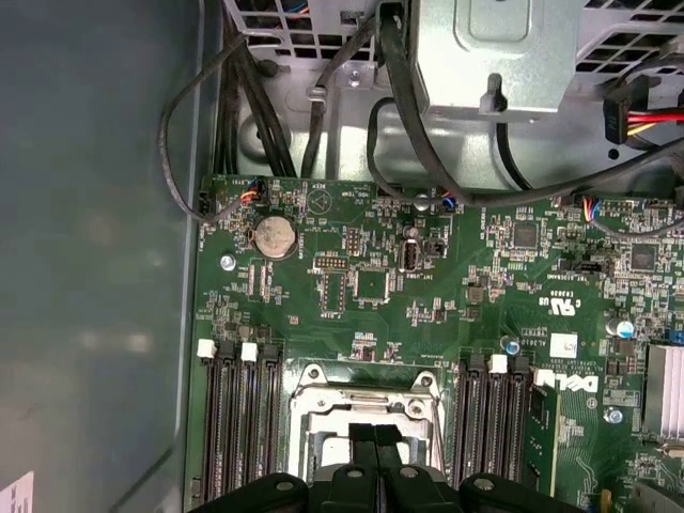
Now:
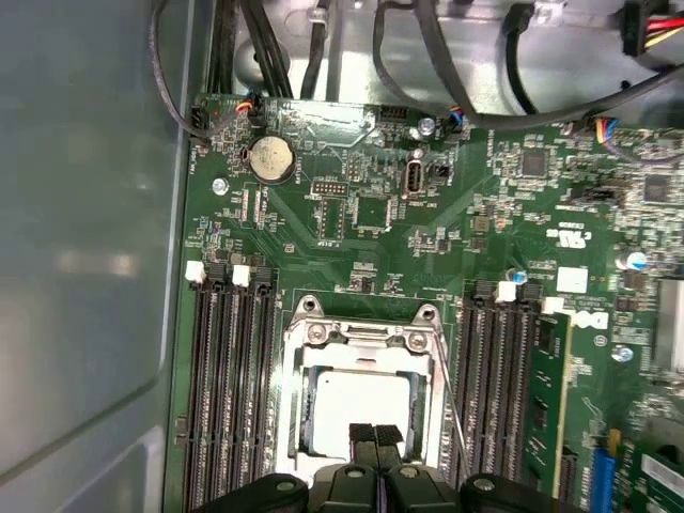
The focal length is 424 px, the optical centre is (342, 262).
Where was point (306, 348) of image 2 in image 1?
[311, 415]
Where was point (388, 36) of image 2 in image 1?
[382, 112]
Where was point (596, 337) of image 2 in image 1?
[588, 399]
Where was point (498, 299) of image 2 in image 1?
[492, 371]
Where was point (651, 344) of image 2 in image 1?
[641, 406]
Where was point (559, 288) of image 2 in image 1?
[551, 353]
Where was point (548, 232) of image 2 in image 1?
[540, 300]
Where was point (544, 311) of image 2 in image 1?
[535, 382]
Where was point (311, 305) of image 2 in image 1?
[315, 373]
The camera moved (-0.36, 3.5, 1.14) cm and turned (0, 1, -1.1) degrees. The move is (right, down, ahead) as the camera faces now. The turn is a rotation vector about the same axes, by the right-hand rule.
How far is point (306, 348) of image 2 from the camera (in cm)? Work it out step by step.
Match in image 1: (311, 415)
Lens distortion: small
Corrected for the turn = (311, 415) rotated by (0, -1, 1.1) degrees = (301, 415)
Shift in y = 415 - 348 = 67 px
Pixels from centre = 415 - 262 = 153 px
Depth = (focal length * move down - pixels from centre * move ahead) / shift = (424 * 3.5 - 153 * 1.14) / 67 = (1484 - 174.42) / 67 = 1309.58 / 67 = 19.5 cm
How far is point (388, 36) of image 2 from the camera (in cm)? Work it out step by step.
Match in image 1: (382, 112)
Lens distortion: small
Corrected for the turn = (382, 112) rotated by (0, -1, 1.1) degrees = (377, 113)
Shift in y = 113 - 36 = 77 px
Pixels from centre = 113 - 262 = -149 px
Depth = (focal length * move down - pixels from centre * move ahead) / shift = (424 * 3.5 - (-149) * 1.14) / 77 = (1484 - (-169.86)) / 77 = 1653.86 / 77 = 21.5 cm
